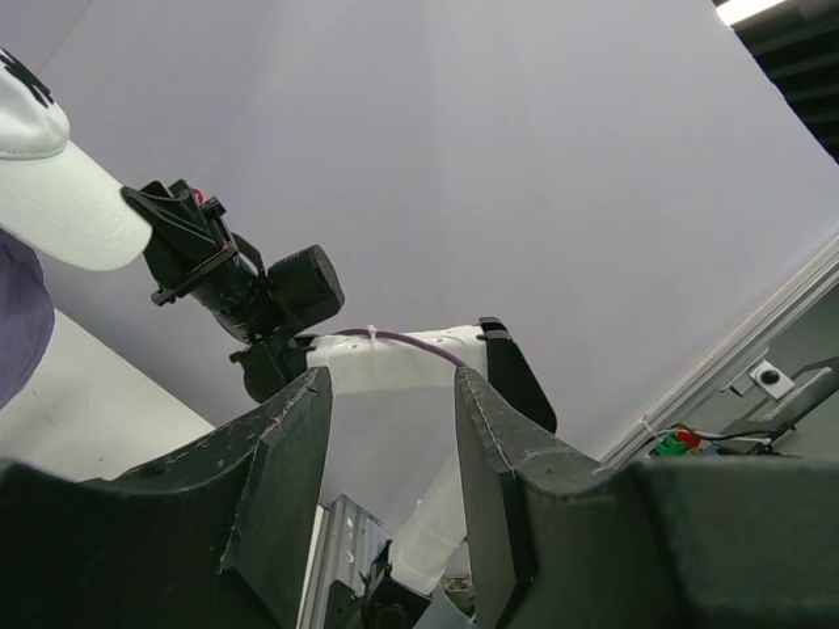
1. whats the distance gripper tips -> the white hat
Tell me briefly.
approx 281 mm
